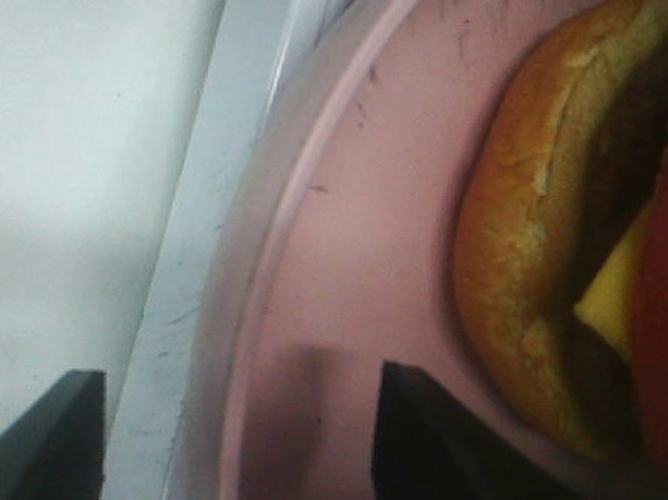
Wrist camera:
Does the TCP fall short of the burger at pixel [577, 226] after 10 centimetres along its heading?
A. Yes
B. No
B.
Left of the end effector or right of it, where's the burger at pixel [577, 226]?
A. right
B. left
A.
